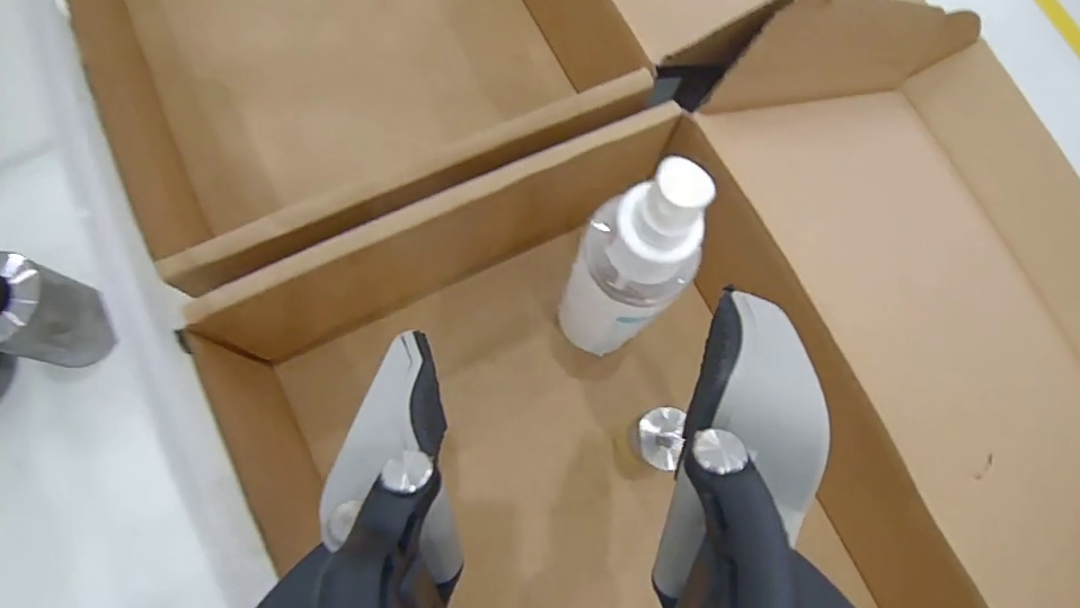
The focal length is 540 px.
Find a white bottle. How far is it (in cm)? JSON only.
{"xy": [638, 257], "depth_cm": 15.8}
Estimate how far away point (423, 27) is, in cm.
29.4
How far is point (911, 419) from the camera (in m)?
0.21
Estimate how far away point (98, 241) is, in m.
0.16
